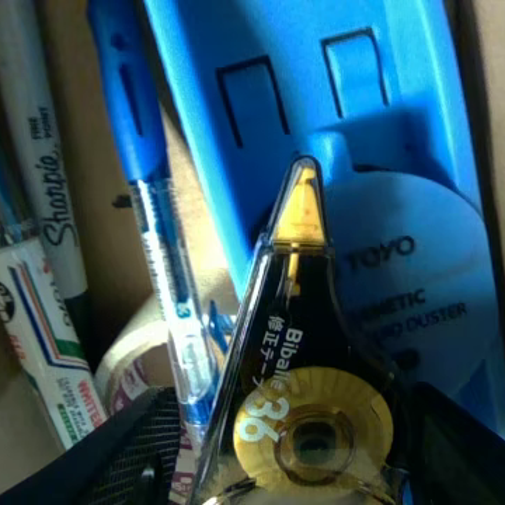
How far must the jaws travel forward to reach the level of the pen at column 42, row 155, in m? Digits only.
0.049
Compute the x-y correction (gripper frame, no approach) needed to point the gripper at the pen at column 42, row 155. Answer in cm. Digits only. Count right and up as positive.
-6.6, 4.4
